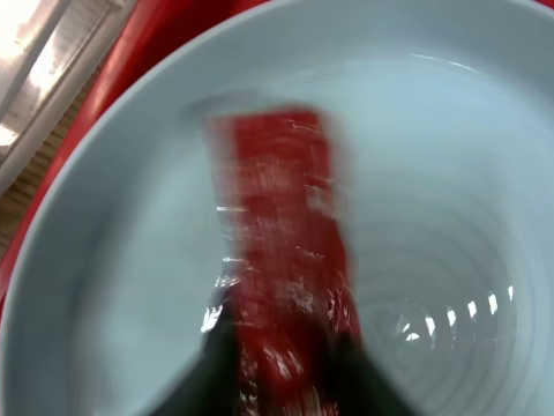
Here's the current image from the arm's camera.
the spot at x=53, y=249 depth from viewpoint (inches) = 3.3
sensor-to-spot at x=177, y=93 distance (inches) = 3.5
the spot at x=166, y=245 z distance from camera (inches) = 3.9
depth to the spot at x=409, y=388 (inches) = 4.7
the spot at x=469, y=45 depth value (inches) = 3.8
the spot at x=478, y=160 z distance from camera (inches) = 4.4
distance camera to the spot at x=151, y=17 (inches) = 3.3
